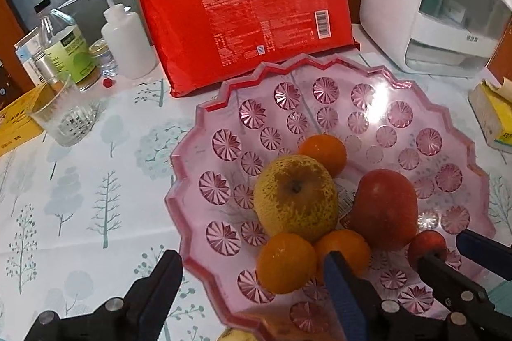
Can you tell me if the tangerine at (350,243) is right or left of the white appliance at (432,22) in this shot? left
Is the 20 mm opening of the gripper too small for the orange at (286,263)? Yes or no? Yes
Compared to the white appliance at (432,22), does the orange at (286,263) lie to the left or the right in this wrist-camera image? left
To head to the white appliance at (432,22), should the tangerine at (350,243) move down or up in the image? up
In the image, is the white appliance at (432,22) up or down from the orange at (286,263)? up
